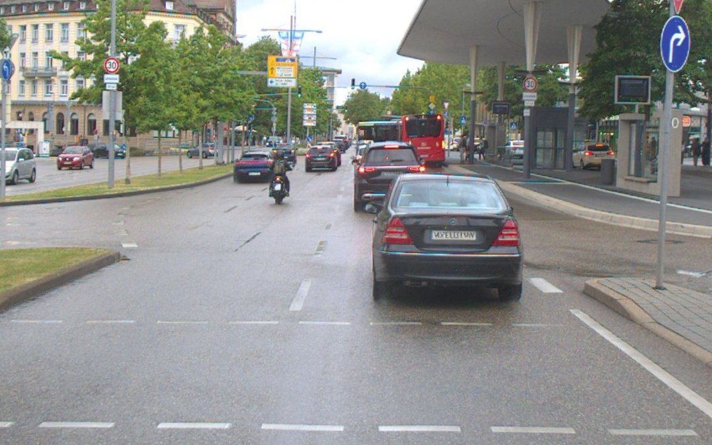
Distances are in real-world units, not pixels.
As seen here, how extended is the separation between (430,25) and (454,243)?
50.9 metres

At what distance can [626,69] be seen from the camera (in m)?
40.3

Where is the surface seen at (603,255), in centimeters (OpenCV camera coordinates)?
(386, 49, 1692)

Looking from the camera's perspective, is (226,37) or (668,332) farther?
(226,37)

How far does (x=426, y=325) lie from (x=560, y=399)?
3.12m

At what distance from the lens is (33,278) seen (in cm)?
1279

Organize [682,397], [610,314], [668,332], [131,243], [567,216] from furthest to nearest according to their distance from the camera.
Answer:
[567,216], [131,243], [610,314], [668,332], [682,397]

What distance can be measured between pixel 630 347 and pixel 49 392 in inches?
183

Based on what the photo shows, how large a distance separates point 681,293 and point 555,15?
41380mm

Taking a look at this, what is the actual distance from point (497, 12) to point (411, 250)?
40765 millimetres

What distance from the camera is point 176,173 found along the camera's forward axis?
172 feet

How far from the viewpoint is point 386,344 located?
9171 mm

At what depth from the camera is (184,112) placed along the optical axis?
50010mm

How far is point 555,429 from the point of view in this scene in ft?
21.0

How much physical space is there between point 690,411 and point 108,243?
523 inches

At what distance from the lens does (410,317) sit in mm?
10671

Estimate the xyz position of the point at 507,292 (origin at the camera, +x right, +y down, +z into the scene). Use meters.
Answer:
(1.69, 0.75, 12.12)

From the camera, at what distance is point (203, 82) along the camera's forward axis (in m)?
61.3

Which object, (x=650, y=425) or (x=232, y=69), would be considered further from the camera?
(x=232, y=69)

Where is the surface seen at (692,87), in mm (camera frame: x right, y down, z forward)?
(12890, -4921, 41256)

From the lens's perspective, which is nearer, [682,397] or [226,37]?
[682,397]

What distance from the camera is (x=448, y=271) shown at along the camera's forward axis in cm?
1113

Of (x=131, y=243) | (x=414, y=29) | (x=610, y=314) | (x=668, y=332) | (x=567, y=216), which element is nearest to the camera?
(x=668, y=332)
